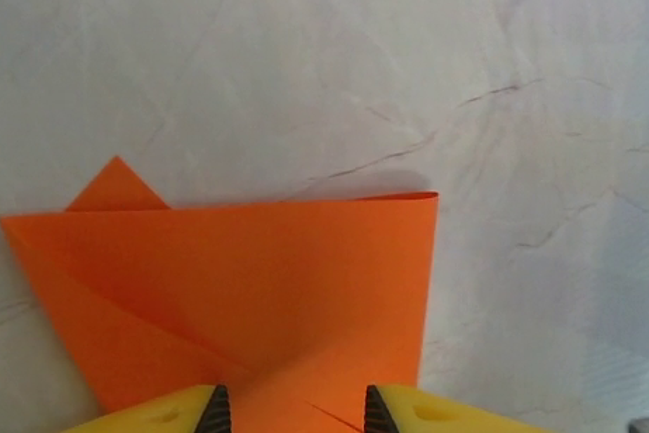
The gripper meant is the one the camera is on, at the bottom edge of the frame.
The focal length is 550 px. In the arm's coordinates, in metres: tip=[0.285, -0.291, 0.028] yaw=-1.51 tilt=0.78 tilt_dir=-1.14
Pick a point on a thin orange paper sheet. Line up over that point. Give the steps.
Thin orange paper sheet: pixel (291, 304)
Where the gripper would land: (259, 391)
Gap right in the picture ~ 0.007 m
Gap up in the picture ~ 0.015 m
Picture right, in the arm's axes = (cos(yaw), sin(yaw)) = (cos(-1.51), sin(-1.51)) = (0.061, -0.998)
Picture up, in the arm's axes = (-sin(yaw), cos(yaw)) = (0.998, 0.061)
Move = gap right * picture right + gap up * picture up = 0.007 * (0.061, -0.998) + 0.015 * (0.998, 0.061) = (0.015, -0.006) m
New position = tip + move = (0.285, -0.291) + (0.015, -0.006) = (0.300, -0.297) m
Distance to move = sqrt(0.015**2 + (-0.006)**2) = 0.016 m
Already lined up (within 0.02 m)? 0.016 < 0.02, so yes
